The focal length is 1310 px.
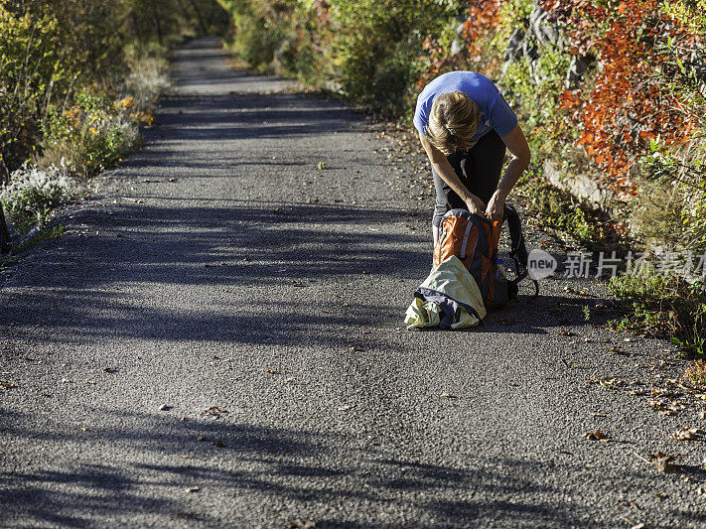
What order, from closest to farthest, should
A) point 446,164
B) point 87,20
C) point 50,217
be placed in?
1. point 446,164
2. point 50,217
3. point 87,20

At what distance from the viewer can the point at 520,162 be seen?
9135mm

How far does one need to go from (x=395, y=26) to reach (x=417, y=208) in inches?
710

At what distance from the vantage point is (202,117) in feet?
99.0

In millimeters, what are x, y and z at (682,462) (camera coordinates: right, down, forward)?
(1563, 937, 6233)

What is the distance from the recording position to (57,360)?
27.5 feet

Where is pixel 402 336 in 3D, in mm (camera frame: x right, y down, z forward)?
(337, 492, 8923)

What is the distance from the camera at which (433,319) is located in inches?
357

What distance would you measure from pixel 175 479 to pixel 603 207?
28.3ft

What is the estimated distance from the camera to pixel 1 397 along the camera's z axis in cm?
755

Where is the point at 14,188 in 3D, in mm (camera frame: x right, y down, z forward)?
(-4168, -941, 16164)

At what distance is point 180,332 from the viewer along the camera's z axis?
9.13m

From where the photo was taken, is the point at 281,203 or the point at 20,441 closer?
the point at 20,441

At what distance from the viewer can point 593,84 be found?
14.8 meters

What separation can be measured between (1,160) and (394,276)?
9407 mm

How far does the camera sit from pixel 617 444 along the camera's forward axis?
258 inches

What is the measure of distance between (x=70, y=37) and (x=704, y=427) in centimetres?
2421

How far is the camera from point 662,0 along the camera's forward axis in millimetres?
12334

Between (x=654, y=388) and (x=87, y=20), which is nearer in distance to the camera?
(x=654, y=388)

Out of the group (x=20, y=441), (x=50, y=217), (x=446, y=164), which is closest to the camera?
(x=20, y=441)

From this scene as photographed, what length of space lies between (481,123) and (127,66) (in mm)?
31988

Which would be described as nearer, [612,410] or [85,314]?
[612,410]

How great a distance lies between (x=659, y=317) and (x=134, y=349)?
11.5 ft
